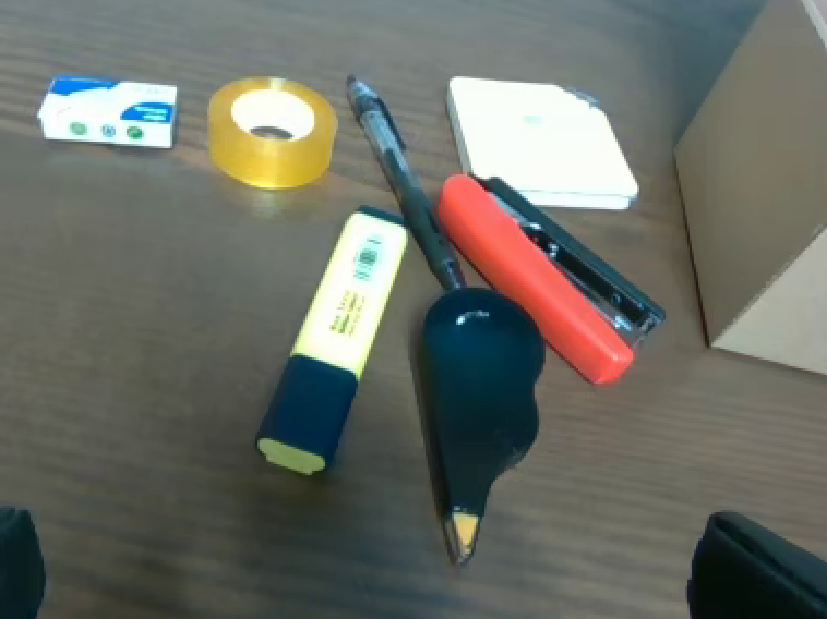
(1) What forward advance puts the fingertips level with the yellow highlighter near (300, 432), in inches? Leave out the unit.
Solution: 4.2
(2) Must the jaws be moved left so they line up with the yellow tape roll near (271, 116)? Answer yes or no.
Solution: yes
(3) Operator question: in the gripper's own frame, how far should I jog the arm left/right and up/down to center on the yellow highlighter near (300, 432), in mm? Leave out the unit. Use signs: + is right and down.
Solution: (-18, 60)
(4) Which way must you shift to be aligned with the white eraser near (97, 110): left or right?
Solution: left
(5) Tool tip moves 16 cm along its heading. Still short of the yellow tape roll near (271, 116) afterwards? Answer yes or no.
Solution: yes
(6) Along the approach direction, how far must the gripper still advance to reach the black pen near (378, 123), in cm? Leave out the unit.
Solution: 26.1
